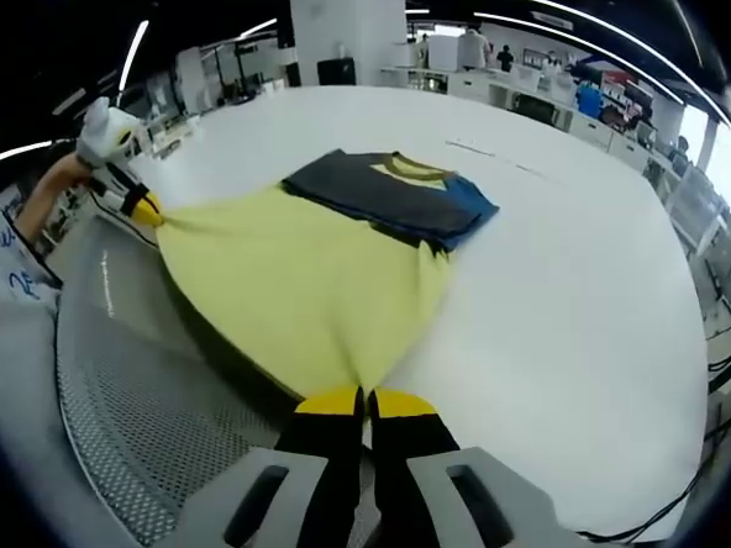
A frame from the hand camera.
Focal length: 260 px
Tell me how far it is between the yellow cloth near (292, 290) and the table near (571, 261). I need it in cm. about 35.6 centimetres
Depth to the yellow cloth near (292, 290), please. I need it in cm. about 24.5 centimetres
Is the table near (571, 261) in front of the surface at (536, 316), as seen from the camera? no
